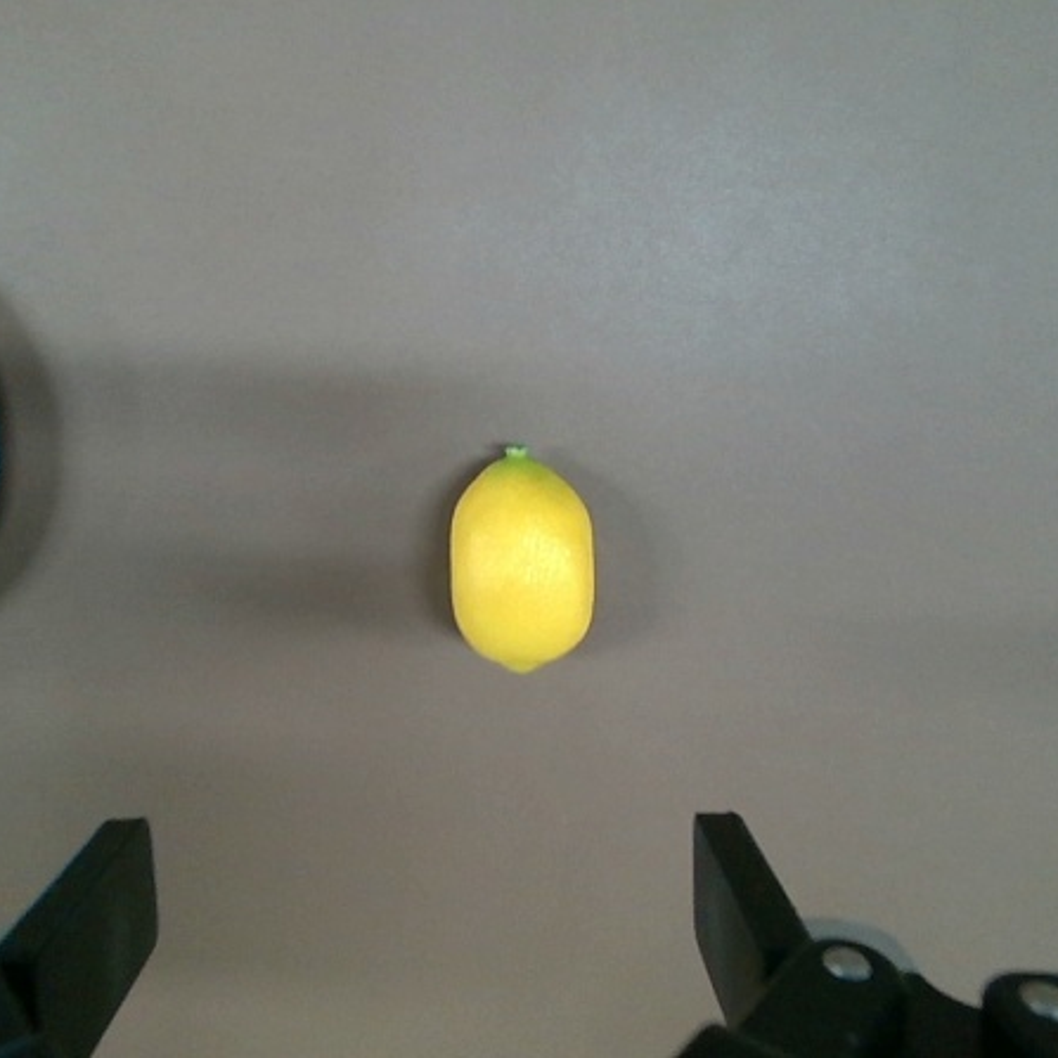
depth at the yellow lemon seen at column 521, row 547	0.352 m
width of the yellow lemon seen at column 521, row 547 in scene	0.056 m
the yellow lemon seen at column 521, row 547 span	0.091 m
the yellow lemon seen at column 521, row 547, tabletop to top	0.059 m
